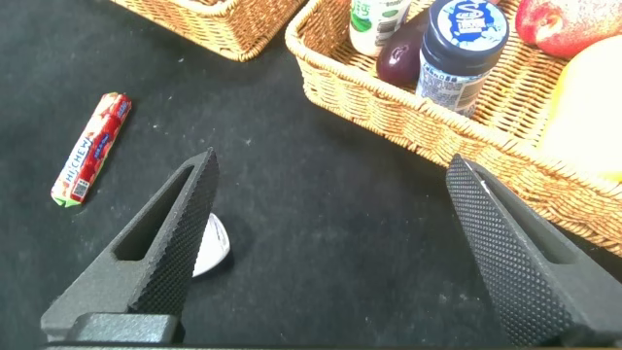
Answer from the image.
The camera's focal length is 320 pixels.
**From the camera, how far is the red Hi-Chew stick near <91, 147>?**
roughly 33 cm

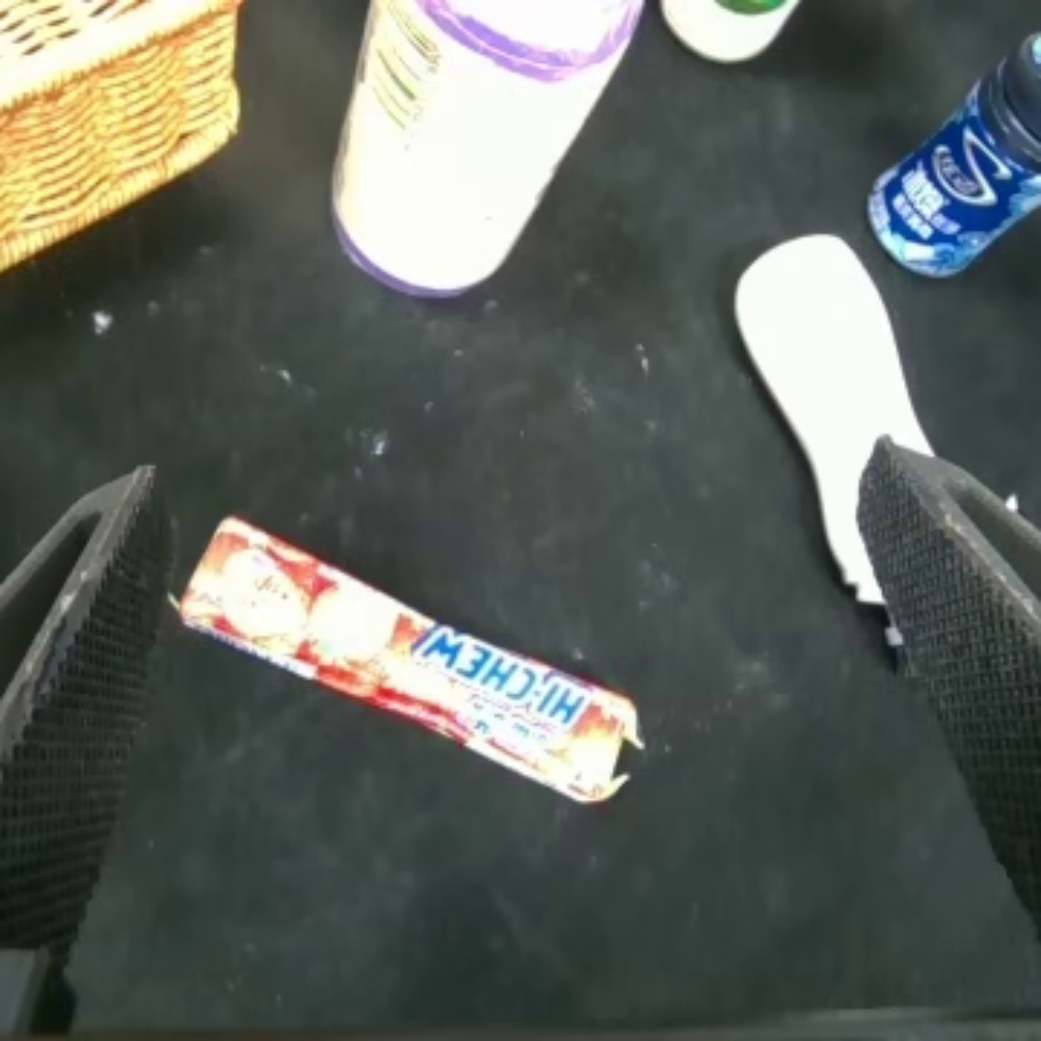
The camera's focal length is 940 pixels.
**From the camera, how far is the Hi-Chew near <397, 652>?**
roughly 25 cm

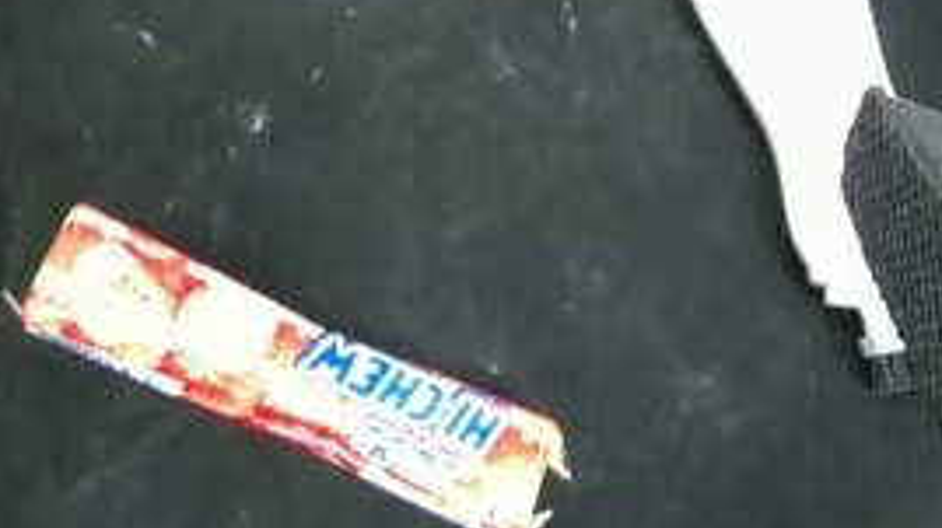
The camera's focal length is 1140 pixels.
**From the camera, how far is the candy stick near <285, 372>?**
roughly 25 cm

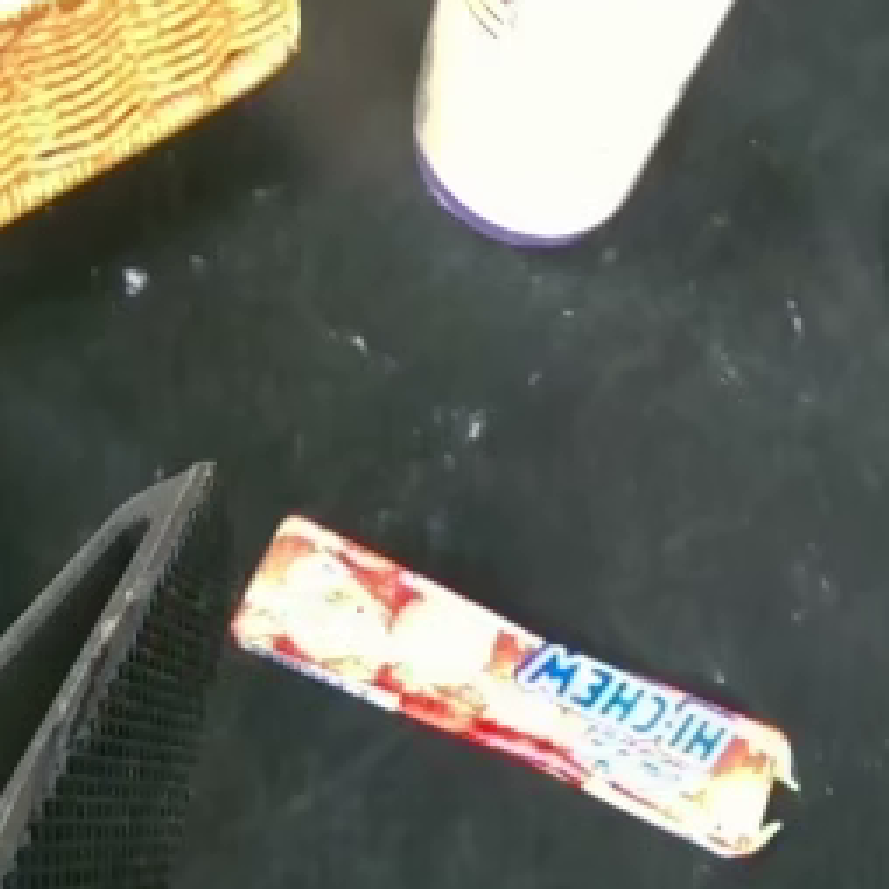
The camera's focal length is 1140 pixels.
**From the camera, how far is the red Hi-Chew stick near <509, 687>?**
roughly 25 cm

